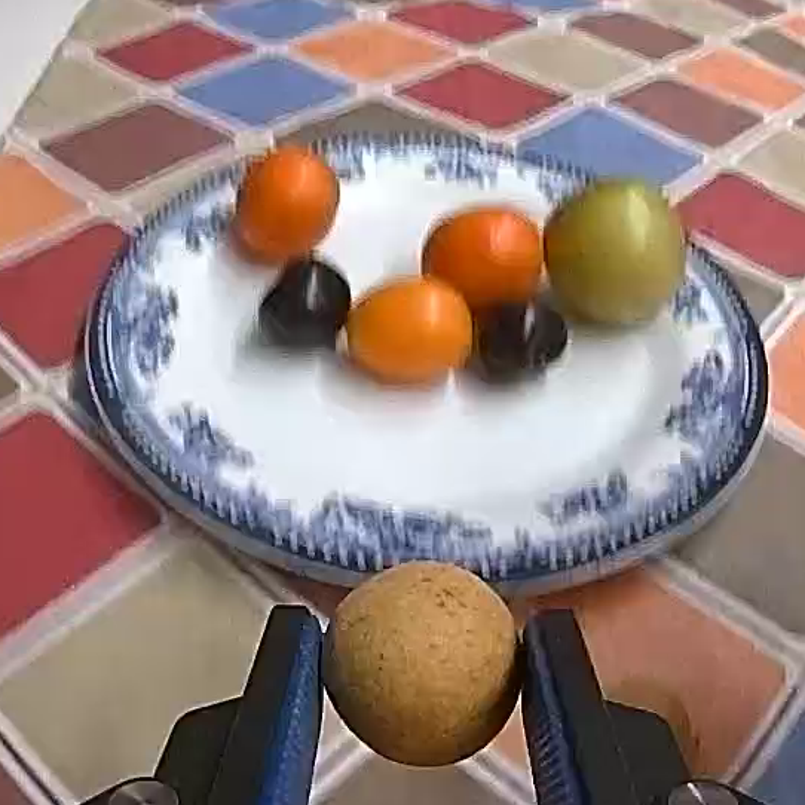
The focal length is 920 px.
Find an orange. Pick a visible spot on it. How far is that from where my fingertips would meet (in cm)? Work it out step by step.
Where the fingertips would meet: pixel (418, 643), depth: about 13.1 cm
Orange: pixel (410, 328), depth: about 26.9 cm
Ahead = object depth - fingertip depth = 26.9 - 13.1 = 13.8 cm
Right of the fingertips: about -0.3 cm
Down from the fingertips: about -5.7 cm
Total distance = sqrt(ahead^2 + right^2 + down^2) = sqrt(13.8^2 + (-0.3)^2 + (-5.7)^2) = 14.9 cm
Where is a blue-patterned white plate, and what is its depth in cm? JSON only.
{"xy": [559, 476], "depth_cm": 25.8}
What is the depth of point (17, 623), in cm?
21.4
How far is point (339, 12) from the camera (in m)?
0.51
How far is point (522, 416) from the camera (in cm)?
27.7
